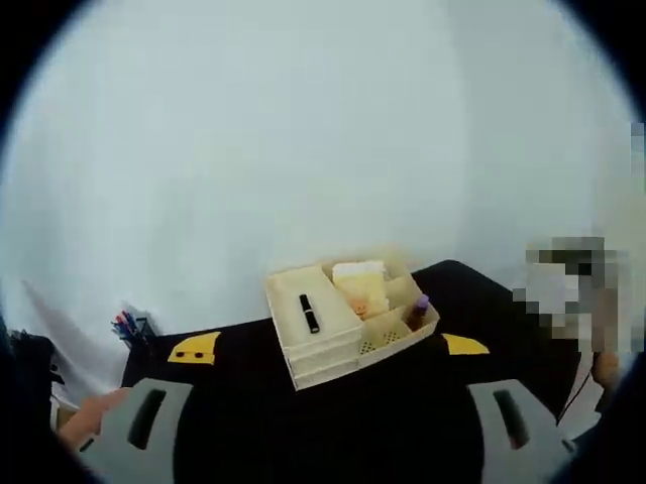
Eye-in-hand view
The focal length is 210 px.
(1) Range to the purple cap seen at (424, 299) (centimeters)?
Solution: 41.4
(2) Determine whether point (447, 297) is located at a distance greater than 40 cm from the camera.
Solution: Yes.
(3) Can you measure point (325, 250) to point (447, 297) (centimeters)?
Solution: 40.1
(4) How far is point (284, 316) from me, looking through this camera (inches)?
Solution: 13.8
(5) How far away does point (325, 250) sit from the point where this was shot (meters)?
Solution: 0.524
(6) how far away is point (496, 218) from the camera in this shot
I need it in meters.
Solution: 0.564
